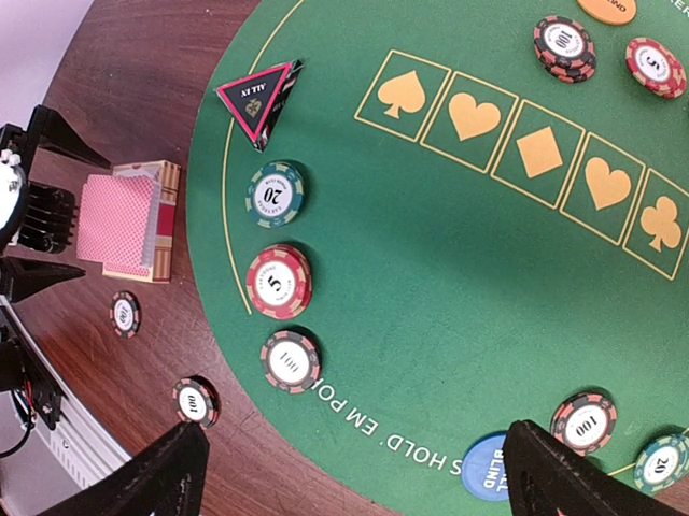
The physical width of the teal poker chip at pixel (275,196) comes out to 4.1cm.
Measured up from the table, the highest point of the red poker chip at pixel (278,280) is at 1.6cm.
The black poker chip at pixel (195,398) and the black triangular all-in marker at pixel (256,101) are 21.6cm apart.
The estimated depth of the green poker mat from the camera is 19.4cm.
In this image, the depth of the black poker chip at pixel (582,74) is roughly 17.3cm.
